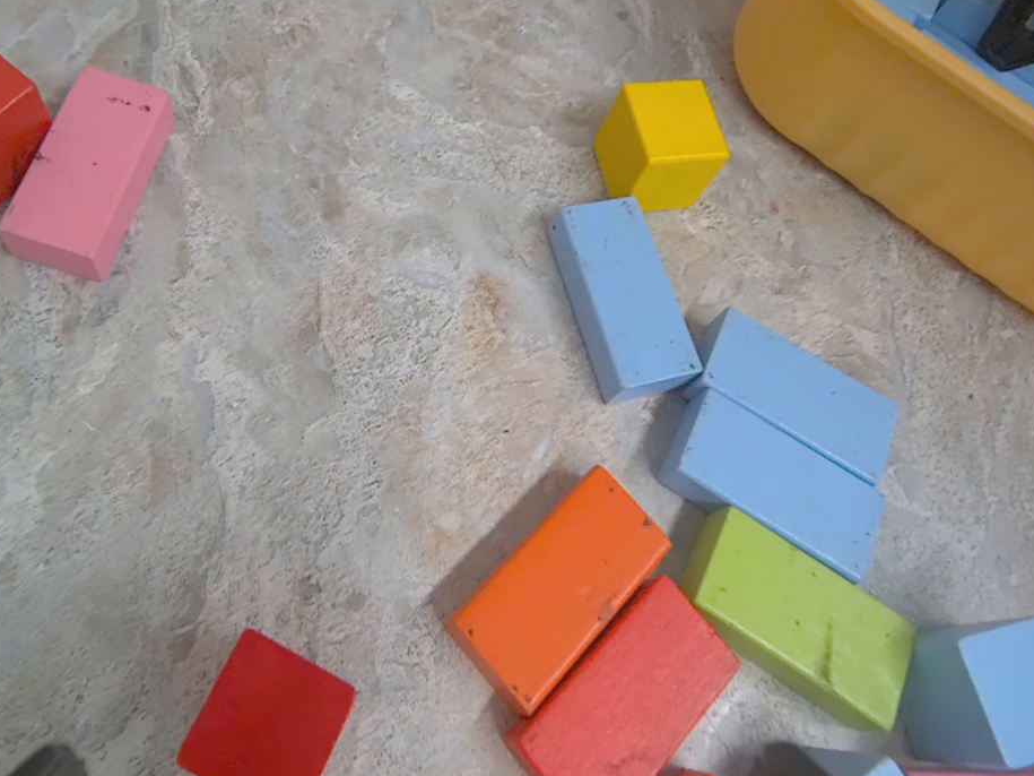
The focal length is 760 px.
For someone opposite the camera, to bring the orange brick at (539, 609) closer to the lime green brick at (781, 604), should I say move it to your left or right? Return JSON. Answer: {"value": "left"}
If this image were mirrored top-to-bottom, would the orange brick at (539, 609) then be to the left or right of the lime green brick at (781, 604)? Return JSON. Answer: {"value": "left"}
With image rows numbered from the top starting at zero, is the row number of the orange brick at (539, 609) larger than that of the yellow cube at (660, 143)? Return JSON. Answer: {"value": "yes"}
